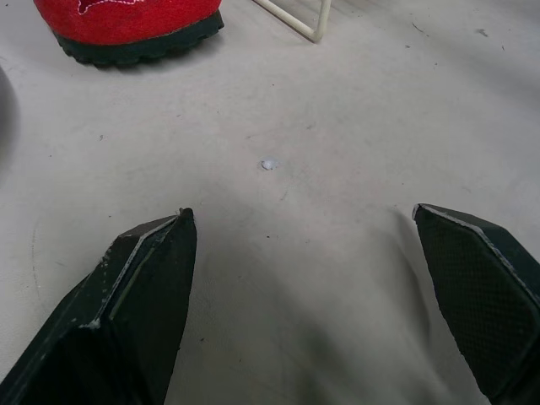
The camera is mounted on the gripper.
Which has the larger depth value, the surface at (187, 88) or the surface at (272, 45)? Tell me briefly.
The surface at (272, 45) is deeper.

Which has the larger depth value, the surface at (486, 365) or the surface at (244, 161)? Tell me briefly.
The surface at (244, 161) is deeper.

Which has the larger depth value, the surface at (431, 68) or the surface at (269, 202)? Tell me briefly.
The surface at (431, 68) is deeper.

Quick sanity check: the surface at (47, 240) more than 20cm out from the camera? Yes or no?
No.

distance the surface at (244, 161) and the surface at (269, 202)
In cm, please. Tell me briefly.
It's about 2.0cm.

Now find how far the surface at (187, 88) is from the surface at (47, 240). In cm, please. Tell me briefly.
8.3cm

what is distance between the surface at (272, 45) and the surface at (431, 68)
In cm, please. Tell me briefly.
I get 8.1cm.

